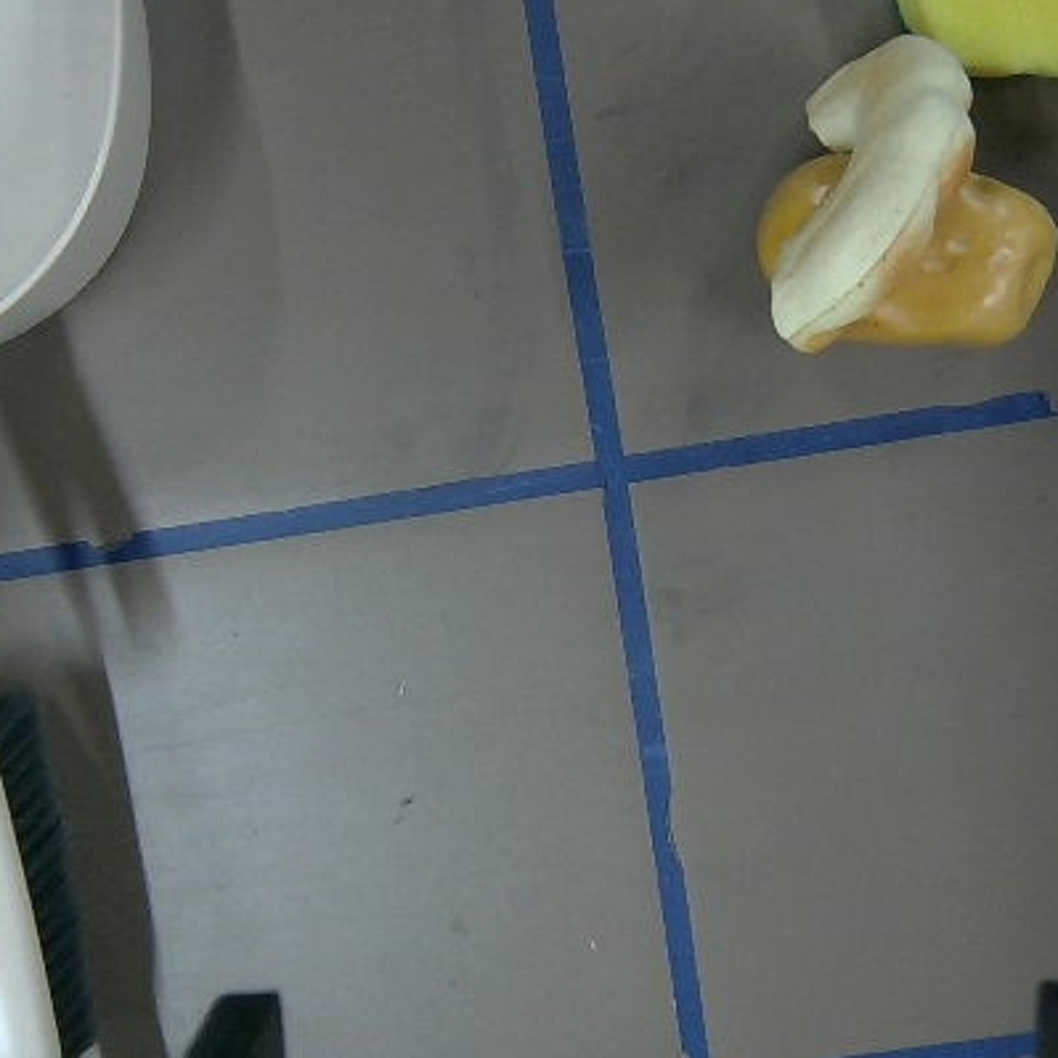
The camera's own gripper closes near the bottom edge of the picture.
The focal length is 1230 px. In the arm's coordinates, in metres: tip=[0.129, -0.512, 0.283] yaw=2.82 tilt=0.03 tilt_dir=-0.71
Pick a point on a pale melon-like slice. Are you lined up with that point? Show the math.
Pale melon-like slice: at (881, 160)
Going straight down, the gripper lands at: (624, 659)
Offset right in the picture: about 0.073 m
Offset up in the picture: about 0.152 m
Picture right, in the arm's axes = (cos(yaw), sin(yaw)) = (cos(2.82), sin(2.82)) = (-0.949, 0.316)
Picture up, in the arm's axes = (-sin(yaw), cos(yaw)) = (-0.316, -0.949)
Move = offset right * picture right + offset up * picture up = 0.073 * (-0.949, 0.316) + 0.152 * (-0.316, -0.949) = (-0.117, -0.121) m
Target = tip + move = (0.129, -0.512) + (-0.117, -0.121) = (0.012, -0.633) m
Distance to move = sqrt((-0.117)^2 + (-0.121)^2) = 0.168 m
Lined up (within 0.02 m)? 0.168 >= 0.02, so no
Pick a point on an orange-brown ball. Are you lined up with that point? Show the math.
Orange-brown ball: at (947, 266)
Going straight down, the gripper lands at: (624, 659)
Offset right in the picture: about 0.099 m
Offset up in the picture: about 0.127 m
Picture right, in the arm's axes = (cos(yaw), sin(yaw)) = (cos(2.82), sin(2.82)) = (-0.949, 0.316)
Picture up, in the arm's axes = (-sin(yaw), cos(yaw)) = (-0.316, -0.949)
Move = offset right * picture right + offset up * picture up = 0.099 * (-0.949, 0.316) + 0.127 * (-0.316, -0.949) = (-0.134, -0.089) m
Target = tip + move = (0.129, -0.512) + (-0.134, -0.089) = (-0.005, -0.601) m
Distance to move = sqrt((-0.134)^2 + (-0.089)^2) = 0.161 m
Lined up (within 0.02 m)? 0.161 >= 0.02, so no
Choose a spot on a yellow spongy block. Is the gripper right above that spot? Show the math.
Yellow spongy block: at (1014, 9)
Going straight down, the gripper lands at: (624, 659)
Offset right in the picture: about 0.124 m
Offset up in the picture: about 0.207 m
Picture right, in the arm's axes = (cos(yaw), sin(yaw)) = (cos(2.82), sin(2.82)) = (-0.949, 0.316)
Picture up, in the arm's axes = (-sin(yaw), cos(yaw)) = (-0.316, -0.949)
Move = offset right * picture right + offset up * picture up = 0.124 * (-0.949, 0.316) + 0.207 * (-0.316, -0.949) = (-0.183, -0.157) m
Target = tip + move = (0.129, -0.512) + (-0.183, -0.157) = (-0.054, -0.669) m
Distance to move = sqrt((-0.183)^2 + (-0.157)^2) = 0.241 m
Lined up (within 0.02 m)? 0.241 >= 0.02, so no
